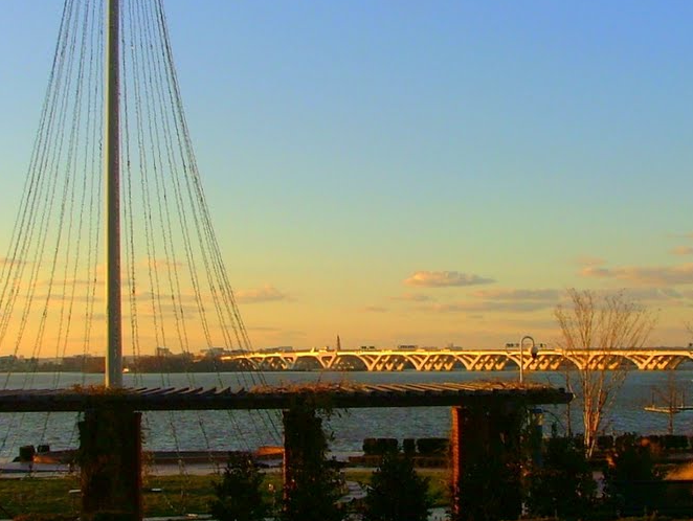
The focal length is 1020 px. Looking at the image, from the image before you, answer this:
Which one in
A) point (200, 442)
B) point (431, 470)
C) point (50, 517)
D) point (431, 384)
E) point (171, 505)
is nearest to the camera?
point (50, 517)

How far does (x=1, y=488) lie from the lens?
23.7 metres

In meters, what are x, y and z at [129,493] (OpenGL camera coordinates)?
(-2.59, -2.79, -12.38)

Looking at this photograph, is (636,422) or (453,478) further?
(636,422)

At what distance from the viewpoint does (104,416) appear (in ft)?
40.2

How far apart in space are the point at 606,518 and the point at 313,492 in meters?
3.35

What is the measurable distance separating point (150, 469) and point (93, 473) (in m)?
6.99

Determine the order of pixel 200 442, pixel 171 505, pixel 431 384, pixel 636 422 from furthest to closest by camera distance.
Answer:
pixel 636 422, pixel 200 442, pixel 171 505, pixel 431 384

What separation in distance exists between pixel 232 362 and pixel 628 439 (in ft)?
22.7

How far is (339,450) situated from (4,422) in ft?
104

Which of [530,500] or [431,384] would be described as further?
[431,384]

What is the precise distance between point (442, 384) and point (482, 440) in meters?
1.55

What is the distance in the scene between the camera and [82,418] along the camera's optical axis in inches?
486

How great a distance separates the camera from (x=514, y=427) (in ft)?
41.0

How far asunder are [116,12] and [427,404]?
718 cm

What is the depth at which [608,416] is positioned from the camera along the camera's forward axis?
178 feet

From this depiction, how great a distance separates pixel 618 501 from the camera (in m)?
12.4

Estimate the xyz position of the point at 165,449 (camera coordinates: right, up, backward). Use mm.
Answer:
(-6622, -6959, -38028)

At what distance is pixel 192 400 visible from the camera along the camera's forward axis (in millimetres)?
11859

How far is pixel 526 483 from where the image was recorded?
12.0 m

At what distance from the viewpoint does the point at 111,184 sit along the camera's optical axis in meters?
14.5

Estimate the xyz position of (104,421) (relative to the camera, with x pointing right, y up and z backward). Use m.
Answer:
(-2.85, -1.90, -12.24)

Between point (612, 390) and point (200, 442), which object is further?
point (200, 442)
